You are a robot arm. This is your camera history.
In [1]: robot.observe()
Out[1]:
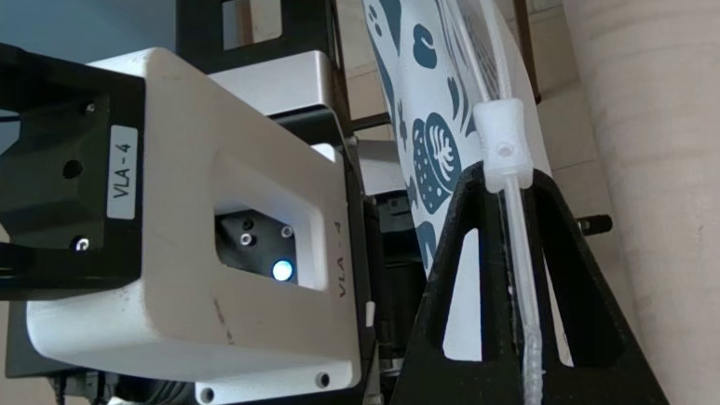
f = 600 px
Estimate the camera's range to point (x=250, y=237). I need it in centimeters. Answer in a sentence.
I'd estimate 54.6cm.
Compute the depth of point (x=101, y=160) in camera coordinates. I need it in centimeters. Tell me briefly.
26.6cm or so.
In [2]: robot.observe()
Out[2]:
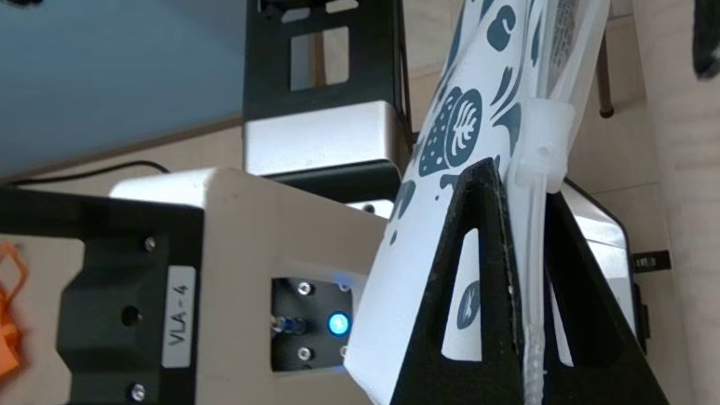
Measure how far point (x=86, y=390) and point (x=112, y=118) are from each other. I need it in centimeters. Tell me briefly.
Around 131.9cm, point to point.
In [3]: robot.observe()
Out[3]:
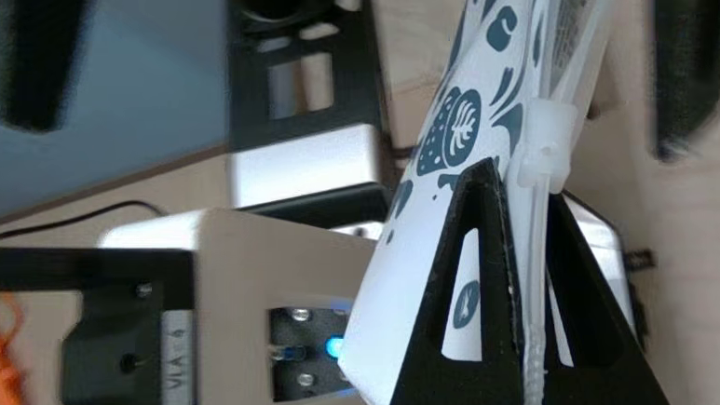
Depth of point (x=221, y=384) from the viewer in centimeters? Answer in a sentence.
It's 28.1cm away.
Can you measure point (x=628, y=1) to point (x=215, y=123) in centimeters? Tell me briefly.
119.2cm
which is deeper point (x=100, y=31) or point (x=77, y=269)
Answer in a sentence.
Point (x=100, y=31) lies farther out.
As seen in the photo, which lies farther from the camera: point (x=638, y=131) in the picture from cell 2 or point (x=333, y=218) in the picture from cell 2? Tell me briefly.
Point (x=638, y=131) in the picture from cell 2, by depth.
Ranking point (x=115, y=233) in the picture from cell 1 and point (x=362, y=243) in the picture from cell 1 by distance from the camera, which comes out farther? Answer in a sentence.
It would be point (x=362, y=243) in the picture from cell 1.
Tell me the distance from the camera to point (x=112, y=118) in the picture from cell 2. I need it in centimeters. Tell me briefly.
Around 147.1cm.
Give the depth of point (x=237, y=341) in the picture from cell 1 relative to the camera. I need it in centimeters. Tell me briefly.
Close to 32.2cm.
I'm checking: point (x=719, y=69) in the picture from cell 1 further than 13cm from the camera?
Yes
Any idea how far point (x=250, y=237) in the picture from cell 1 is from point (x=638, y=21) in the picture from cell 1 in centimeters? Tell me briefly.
Roughly 37.3cm in a straight line.
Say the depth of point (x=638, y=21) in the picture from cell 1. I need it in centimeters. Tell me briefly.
About 27.7cm from the camera.
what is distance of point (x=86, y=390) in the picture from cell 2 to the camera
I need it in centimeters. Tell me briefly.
Depth: 25.9cm.
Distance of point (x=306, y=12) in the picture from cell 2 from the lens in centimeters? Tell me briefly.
59.5cm from the camera.
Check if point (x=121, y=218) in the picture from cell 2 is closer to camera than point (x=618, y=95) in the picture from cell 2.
Yes
